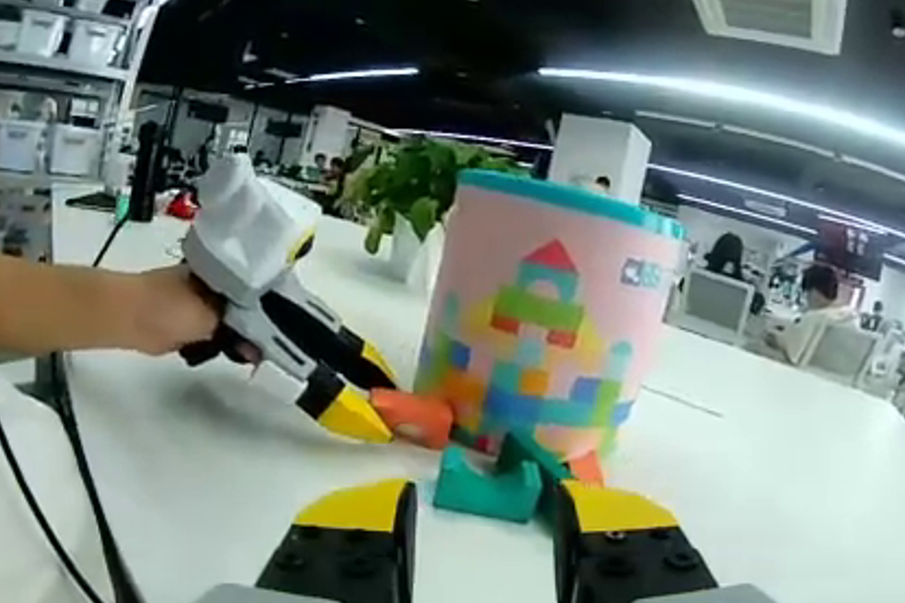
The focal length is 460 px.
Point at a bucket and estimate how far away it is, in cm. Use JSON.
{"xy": [545, 322], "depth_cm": 30.8}
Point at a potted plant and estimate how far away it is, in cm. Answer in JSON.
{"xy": [403, 191], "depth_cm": 79.1}
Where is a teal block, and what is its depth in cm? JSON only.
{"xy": [506, 497], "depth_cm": 24.7}
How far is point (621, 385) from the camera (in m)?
0.325
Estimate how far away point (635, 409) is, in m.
0.480
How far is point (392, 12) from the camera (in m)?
3.850
